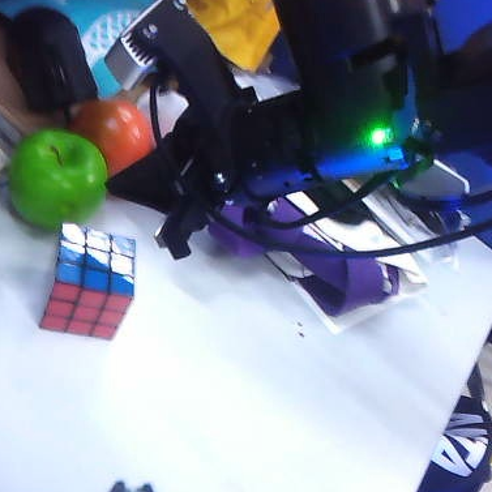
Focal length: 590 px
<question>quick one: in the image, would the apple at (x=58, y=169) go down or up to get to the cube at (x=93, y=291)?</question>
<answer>down</answer>
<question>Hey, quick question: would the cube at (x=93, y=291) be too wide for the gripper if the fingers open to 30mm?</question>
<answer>yes</answer>
